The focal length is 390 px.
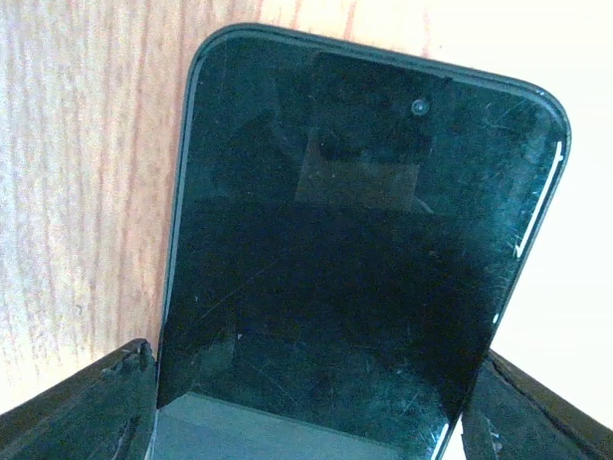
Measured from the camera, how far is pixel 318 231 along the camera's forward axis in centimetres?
8.1

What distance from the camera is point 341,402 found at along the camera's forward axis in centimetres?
9.3

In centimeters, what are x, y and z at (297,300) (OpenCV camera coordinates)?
(-0.2, 1.5, 8.6)

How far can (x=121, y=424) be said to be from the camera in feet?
0.26

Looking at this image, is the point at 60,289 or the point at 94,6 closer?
the point at 94,6

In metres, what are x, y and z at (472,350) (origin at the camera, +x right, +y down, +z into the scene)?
(0.037, 0.027, 0.086)

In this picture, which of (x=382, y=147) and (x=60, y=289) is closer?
(x=382, y=147)

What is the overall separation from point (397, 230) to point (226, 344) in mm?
47

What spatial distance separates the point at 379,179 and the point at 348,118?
13mm

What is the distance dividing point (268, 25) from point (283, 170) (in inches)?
1.07

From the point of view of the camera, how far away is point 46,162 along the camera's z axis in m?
0.09

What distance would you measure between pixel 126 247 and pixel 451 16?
0.09 meters

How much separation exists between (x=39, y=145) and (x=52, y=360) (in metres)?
0.06

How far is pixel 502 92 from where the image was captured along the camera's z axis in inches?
2.78

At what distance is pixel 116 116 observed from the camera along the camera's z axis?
0.08m

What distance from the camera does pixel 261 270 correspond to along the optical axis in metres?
0.08

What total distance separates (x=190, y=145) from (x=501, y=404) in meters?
0.08

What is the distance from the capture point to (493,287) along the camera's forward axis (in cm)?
8.1

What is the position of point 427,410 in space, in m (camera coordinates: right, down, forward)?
(0.028, 0.042, 0.091)

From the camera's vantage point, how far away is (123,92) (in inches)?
3.16
